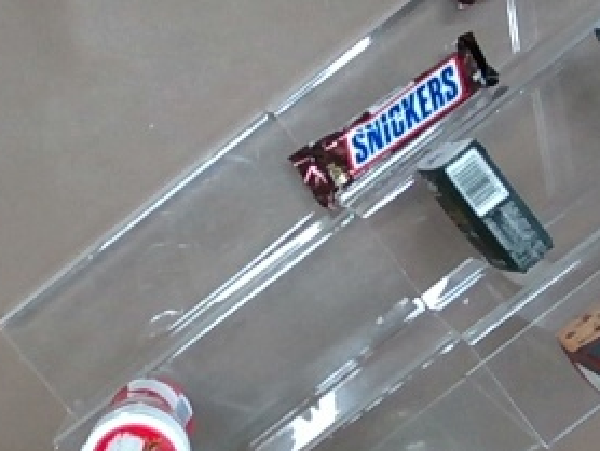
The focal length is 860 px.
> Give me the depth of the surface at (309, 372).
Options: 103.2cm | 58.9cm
58.9cm
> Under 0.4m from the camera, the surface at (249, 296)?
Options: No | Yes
No
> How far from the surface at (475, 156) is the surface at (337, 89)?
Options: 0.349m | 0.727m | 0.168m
0.168m
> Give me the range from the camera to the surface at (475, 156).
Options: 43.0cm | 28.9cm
43.0cm
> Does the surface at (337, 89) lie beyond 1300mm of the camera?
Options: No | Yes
No
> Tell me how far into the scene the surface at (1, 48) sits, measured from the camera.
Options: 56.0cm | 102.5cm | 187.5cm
56.0cm
